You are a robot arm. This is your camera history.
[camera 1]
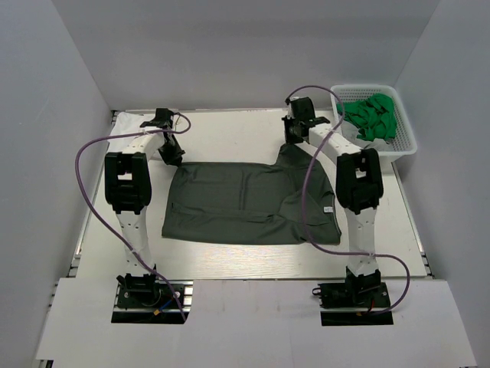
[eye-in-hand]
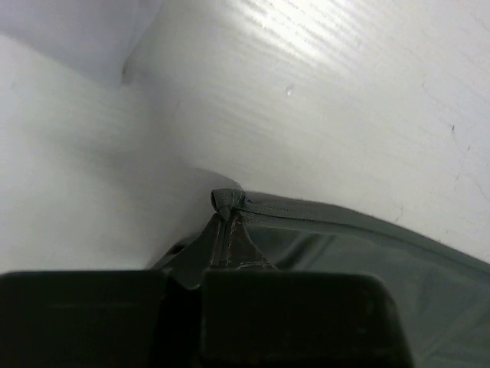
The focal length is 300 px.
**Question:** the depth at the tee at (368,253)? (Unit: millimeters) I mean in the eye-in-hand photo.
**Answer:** 187

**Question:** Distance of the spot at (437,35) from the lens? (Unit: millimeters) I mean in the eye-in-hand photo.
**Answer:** 125

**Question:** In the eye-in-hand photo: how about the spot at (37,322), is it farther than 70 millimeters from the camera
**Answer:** no

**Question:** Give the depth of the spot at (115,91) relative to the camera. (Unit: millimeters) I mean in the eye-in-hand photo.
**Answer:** 122

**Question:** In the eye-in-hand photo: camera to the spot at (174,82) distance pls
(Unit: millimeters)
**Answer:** 123

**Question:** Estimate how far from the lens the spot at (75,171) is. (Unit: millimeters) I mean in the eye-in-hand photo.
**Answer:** 138

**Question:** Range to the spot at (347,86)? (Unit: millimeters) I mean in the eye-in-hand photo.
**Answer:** 133

